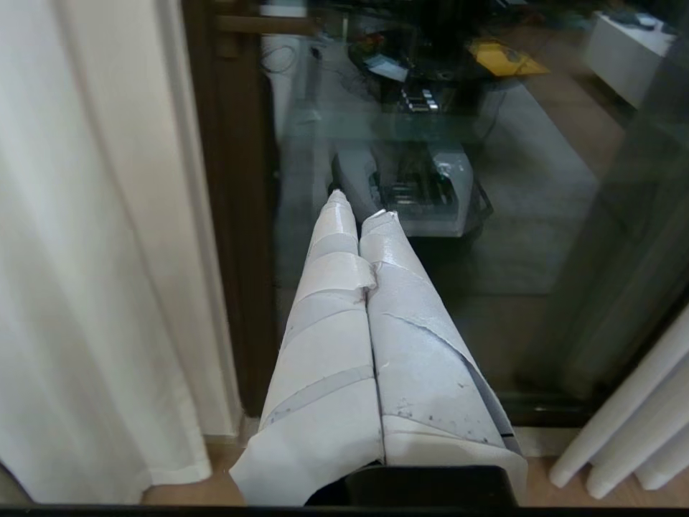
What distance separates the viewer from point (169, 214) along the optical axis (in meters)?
0.696

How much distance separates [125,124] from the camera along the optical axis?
1.928ft

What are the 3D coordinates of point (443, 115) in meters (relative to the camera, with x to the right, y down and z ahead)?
(0.148, -0.215, 0.713)

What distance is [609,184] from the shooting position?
796mm

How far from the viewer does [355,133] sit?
74.6 cm

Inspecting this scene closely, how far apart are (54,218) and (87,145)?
0.113 metres

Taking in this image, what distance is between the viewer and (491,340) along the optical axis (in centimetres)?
110.5

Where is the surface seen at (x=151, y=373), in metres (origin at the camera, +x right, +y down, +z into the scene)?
(-0.350, 0.207, 0.815)

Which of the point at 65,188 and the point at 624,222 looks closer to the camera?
the point at 65,188

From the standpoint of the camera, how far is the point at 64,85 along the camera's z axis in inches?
18.65

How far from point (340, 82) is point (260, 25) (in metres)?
0.165

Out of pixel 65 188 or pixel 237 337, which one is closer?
pixel 65 188

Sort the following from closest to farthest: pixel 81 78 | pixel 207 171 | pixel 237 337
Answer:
pixel 81 78 → pixel 207 171 → pixel 237 337

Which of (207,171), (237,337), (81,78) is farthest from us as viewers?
(237,337)

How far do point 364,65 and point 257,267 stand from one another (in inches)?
16.81

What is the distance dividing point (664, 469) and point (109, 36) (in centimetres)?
136.1

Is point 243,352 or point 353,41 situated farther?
point 243,352

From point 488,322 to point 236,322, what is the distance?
0.562m

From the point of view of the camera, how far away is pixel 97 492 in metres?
0.963

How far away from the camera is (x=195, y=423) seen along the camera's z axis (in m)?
1.005

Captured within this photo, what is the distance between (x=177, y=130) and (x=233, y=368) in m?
0.648

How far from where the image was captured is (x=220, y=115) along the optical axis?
0.685 meters

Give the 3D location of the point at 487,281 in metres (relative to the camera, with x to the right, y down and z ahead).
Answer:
(0.291, 0.047, 0.965)
